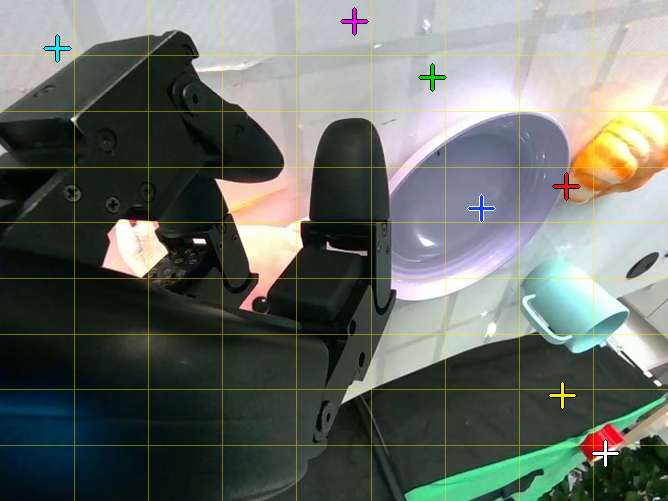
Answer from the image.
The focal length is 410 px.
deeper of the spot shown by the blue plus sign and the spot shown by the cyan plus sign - the spot shown by the blue plus sign
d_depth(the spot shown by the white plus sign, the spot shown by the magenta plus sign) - 64.7 cm
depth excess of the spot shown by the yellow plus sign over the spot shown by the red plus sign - 48.1 cm
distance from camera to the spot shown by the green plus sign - 27.9 cm
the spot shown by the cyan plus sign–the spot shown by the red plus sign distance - 41.8 cm
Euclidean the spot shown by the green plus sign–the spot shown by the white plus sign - 96.6 cm
